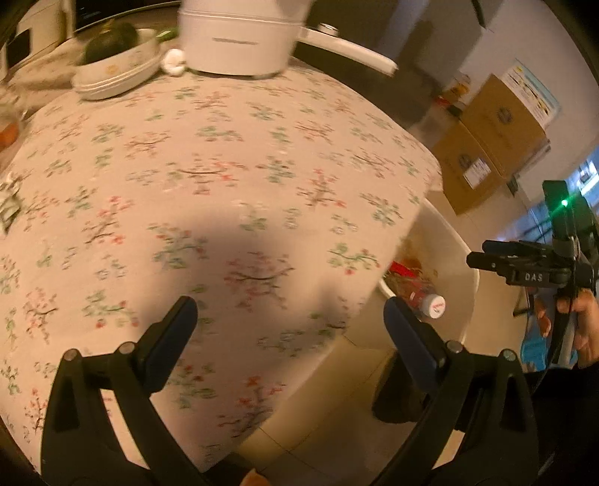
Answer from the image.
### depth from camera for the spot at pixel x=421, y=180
12.1 in

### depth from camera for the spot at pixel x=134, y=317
5.3 in

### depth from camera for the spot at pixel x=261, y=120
10.6 in

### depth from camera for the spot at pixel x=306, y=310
6.9 in

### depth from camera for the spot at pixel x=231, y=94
11.2 in

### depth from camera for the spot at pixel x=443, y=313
13.8 in

